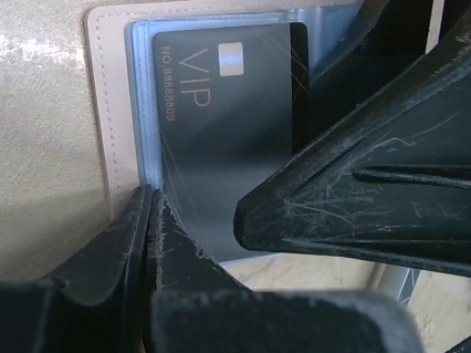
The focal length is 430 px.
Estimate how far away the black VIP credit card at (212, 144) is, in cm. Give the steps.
Real span ≈ 4.8 cm
Opposite edges: (161, 148), (293, 139)
Span in pixels = √((293 − 161)² + (148 − 139)²) = 132 px
Depth = focal length × real span ÷ span in pixels = 430 × 4.8 ÷ 132 = 15.6 cm
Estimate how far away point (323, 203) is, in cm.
11.4
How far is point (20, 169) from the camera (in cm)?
12.8
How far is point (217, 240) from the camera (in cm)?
16.0
